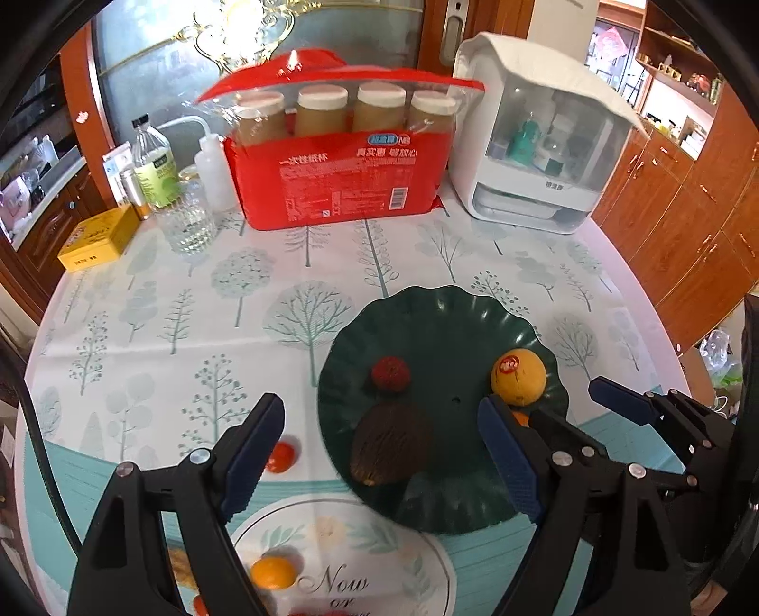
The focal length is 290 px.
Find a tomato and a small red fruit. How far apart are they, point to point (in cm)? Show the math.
Tomato: at (283, 454), depth ≈ 20.8 cm
Small red fruit: at (391, 375), depth ≈ 24.5 cm
Offset in the image plane ≈ 10.7 cm
Depth offset = 24.5 - 20.8 = 3.7 cm
Distance = √(offset in the image plane² + depth offset²) = √(10.7² + 3.7²) = 11.3 cm
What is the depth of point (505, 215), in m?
0.420
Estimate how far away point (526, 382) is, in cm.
22.7
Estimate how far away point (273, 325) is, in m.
0.295
